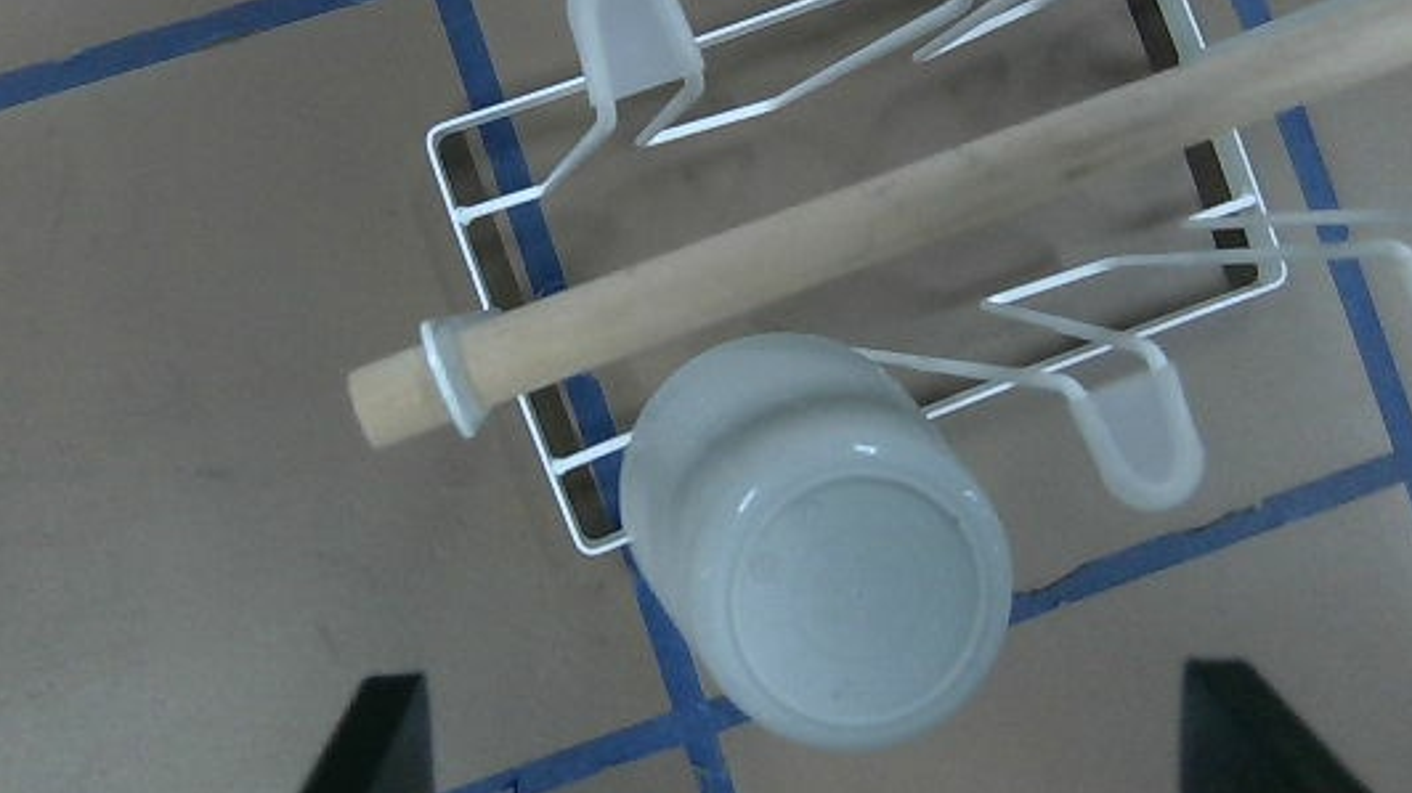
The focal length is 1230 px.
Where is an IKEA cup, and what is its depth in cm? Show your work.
Pixel: (821, 539)
Endpoints: (682, 636), (950, 449)
Apparent span = √((950 − 682)² + (636 − 449)²) = 327 px
True span ≈ 5.8 cm
Depth = focal length × true span ÷ apparent span = 1230 × 5.8 ÷ 327 = 21.8 cm
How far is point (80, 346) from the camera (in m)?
0.354
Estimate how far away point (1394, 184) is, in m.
0.389
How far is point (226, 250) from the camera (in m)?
0.358
